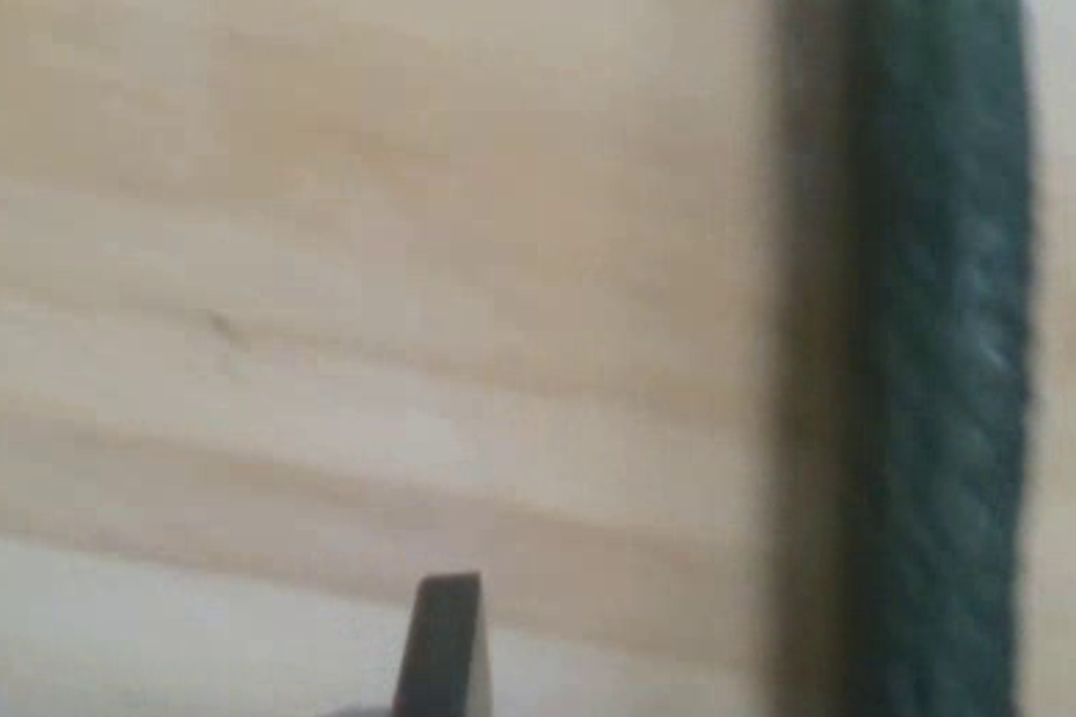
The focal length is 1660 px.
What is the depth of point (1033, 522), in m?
0.327
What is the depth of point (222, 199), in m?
0.330
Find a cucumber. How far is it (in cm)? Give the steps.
Position in the image: (953, 318)
Edges: (856, 340), (1029, 342)
Apparent size = sqrt((1029 - 856)^2 + (342 - 340)^2) = 173 px
True size: about 3.2 cm
Depth = focal length * true size / apparent size = 1660 * 3.2 / 173 = 30.7 cm
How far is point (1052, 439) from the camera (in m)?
0.332
